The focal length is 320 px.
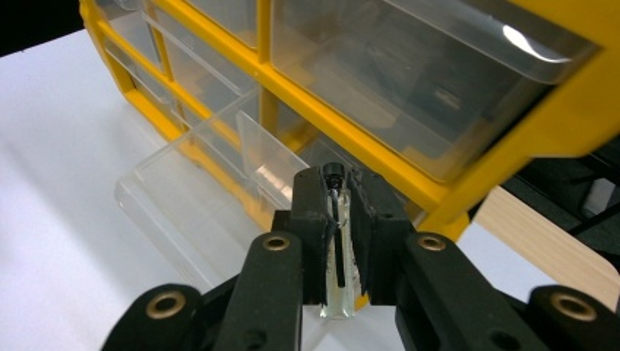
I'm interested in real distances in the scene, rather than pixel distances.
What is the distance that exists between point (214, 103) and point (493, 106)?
8.13 inches

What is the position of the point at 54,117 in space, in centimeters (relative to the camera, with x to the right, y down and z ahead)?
(-32.4, -7.3, 40.2)

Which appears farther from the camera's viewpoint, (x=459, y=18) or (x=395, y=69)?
(x=395, y=69)

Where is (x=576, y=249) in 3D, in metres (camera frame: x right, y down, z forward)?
(0.352, 0.098, 0.415)

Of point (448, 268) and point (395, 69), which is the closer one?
point (448, 268)

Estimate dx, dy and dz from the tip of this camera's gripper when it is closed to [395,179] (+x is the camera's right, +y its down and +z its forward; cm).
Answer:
(3.3, -0.5, 4.2)

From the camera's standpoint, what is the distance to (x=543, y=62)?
8.6 cm

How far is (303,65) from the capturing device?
0.159 metres

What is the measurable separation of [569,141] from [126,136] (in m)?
0.437

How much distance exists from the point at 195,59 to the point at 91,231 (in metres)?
0.237

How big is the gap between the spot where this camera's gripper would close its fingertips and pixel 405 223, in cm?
4.2

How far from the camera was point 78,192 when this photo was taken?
0.353m

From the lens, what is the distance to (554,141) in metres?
0.092

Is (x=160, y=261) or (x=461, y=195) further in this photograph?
(x=160, y=261)

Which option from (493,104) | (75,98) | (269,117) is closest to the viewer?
(493,104)

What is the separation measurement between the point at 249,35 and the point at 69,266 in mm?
296

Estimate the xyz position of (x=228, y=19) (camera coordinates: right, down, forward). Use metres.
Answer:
(-0.045, -0.088, 0.178)

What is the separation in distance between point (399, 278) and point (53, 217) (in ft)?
1.289

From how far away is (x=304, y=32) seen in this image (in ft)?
0.480

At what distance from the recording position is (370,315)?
31.9 centimetres

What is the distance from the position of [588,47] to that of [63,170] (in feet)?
1.497

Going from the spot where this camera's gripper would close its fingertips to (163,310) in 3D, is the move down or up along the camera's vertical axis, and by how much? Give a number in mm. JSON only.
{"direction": "down", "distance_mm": 18}

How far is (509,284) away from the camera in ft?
1.157

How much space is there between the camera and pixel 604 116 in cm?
8.2

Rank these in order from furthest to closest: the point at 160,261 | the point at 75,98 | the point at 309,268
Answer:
the point at 75,98
the point at 160,261
the point at 309,268

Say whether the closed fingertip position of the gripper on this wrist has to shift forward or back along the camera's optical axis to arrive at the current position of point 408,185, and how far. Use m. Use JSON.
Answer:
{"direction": "forward", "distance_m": 0.038}

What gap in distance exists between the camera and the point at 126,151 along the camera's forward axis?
1.275ft
